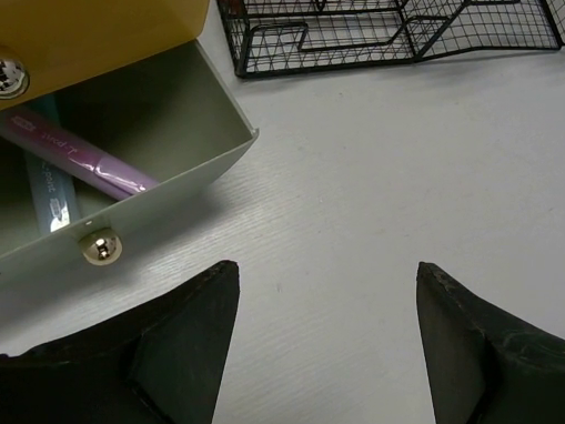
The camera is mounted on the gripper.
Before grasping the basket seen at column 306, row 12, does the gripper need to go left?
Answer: Yes
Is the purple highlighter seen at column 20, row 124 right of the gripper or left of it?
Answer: Left
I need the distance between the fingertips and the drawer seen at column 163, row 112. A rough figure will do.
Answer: 21cm
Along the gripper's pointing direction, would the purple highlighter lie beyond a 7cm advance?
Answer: Yes
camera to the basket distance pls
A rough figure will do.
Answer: 41cm
